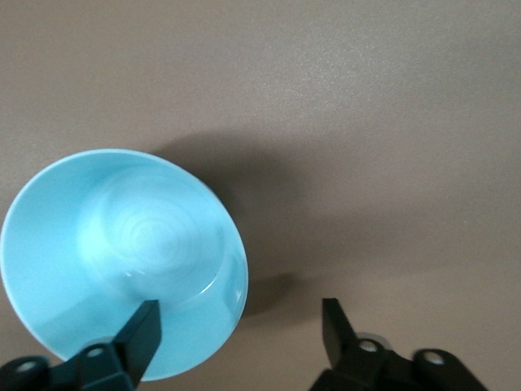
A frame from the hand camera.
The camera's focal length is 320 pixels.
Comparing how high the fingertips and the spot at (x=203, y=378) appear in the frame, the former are higher.
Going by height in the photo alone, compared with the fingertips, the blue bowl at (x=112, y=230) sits higher.
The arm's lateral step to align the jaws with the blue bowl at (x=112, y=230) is 8 cm left.
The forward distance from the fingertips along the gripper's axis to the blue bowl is 4 cm.
